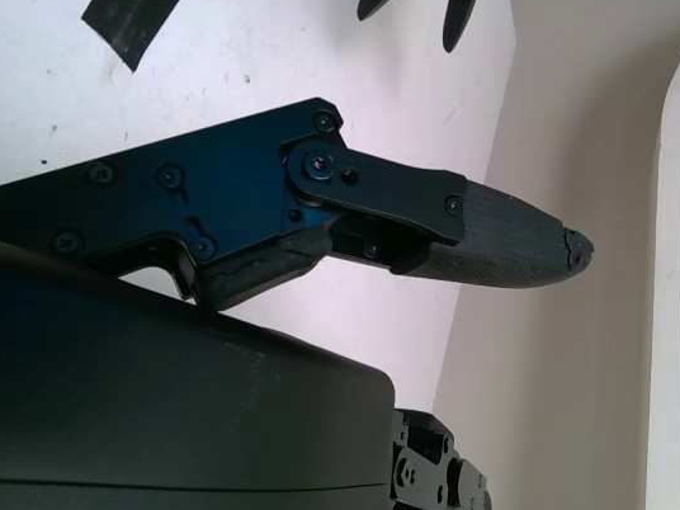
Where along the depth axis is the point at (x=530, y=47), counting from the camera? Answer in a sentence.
The depth is 114.1 cm.
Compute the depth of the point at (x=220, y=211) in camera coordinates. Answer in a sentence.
That's 8.0 cm.
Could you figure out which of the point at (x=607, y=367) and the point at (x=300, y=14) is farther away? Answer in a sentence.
It's the point at (x=607, y=367).
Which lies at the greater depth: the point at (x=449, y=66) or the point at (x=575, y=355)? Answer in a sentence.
The point at (x=575, y=355) sits farther back.
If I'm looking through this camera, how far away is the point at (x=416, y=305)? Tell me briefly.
Around 62.7 cm.
